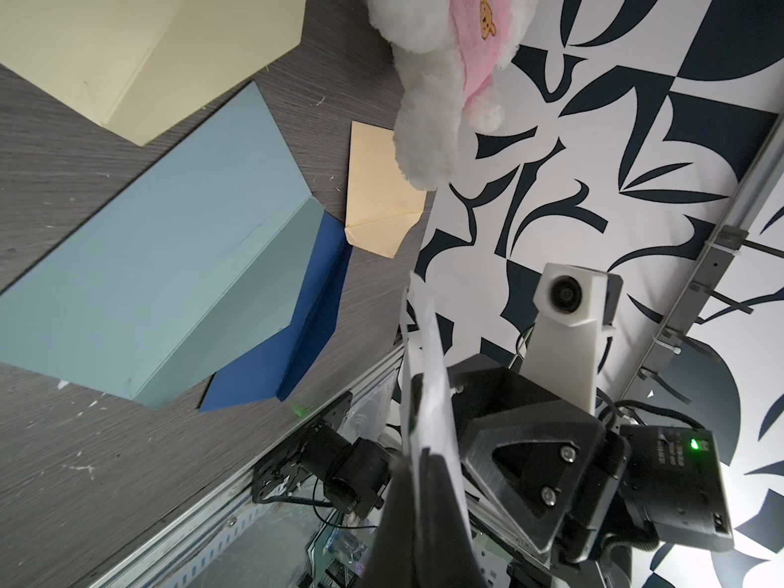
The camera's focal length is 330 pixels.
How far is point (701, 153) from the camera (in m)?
0.500
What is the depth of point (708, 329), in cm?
53.9
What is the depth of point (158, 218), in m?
0.221
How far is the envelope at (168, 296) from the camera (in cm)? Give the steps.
True size ≈ 16.0 cm
Edges: (98, 212), (226, 364)
Size in the image = sqrt((226 - 98)^2 + (364 - 212)^2) = 199 px
Depth = focal length * true size / size in the image = 330 * 16.0 / 199 = 26.5 cm
